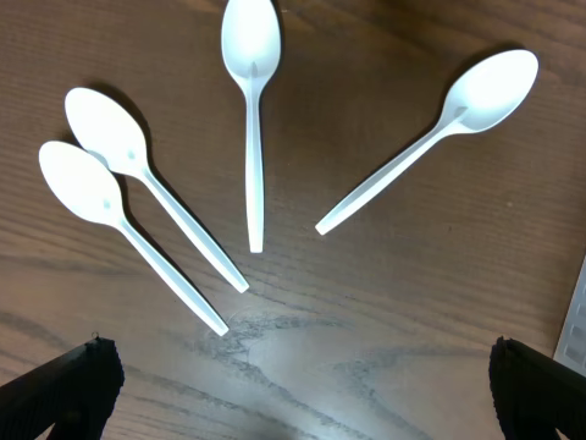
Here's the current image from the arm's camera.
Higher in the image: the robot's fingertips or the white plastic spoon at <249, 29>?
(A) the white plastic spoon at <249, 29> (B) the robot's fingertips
A

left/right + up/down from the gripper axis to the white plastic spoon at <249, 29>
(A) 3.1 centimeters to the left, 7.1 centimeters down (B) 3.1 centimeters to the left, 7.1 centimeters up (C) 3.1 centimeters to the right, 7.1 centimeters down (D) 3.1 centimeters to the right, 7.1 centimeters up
B

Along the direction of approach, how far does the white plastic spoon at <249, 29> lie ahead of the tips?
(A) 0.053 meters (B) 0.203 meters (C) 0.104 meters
B

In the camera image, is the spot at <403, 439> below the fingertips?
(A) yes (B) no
A

